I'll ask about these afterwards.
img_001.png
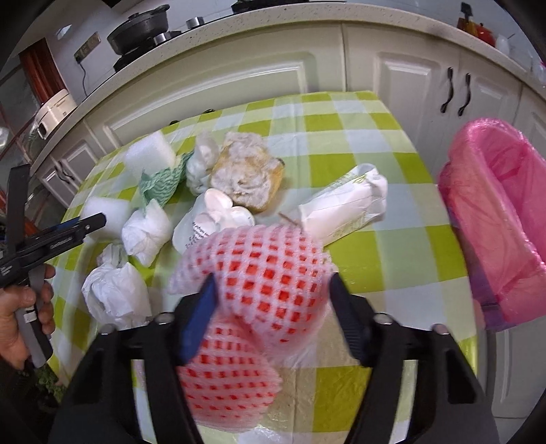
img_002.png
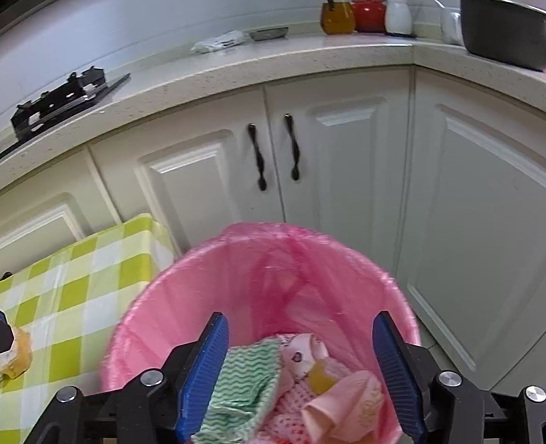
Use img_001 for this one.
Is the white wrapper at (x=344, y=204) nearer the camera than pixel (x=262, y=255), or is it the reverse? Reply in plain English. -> Of the white wrapper at (x=344, y=204) and pixel (x=262, y=255), the one in front from the camera's view is pixel (x=262, y=255).
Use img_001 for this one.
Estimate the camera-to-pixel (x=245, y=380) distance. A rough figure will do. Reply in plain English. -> Pixel (x=245, y=380) appears at a camera distance of 9 centimeters.
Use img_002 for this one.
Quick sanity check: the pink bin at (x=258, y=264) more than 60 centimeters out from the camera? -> no
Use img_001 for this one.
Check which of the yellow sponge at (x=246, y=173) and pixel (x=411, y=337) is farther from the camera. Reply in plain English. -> Between the yellow sponge at (x=246, y=173) and pixel (x=411, y=337), the object deeper in the scene is the yellow sponge at (x=246, y=173).
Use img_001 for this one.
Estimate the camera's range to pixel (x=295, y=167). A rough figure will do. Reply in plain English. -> The depth of pixel (x=295, y=167) is 24 centimeters.
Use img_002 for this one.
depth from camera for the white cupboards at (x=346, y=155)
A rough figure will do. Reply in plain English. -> The white cupboards at (x=346, y=155) appears at a camera distance of 57 centimeters.
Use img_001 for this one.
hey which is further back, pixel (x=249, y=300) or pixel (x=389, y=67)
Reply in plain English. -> Measured from the camera, the farther of pixel (x=249, y=300) and pixel (x=389, y=67) is pixel (x=389, y=67).
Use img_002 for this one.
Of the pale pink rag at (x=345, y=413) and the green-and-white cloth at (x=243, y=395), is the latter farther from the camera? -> yes
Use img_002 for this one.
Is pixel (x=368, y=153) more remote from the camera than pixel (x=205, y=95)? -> yes
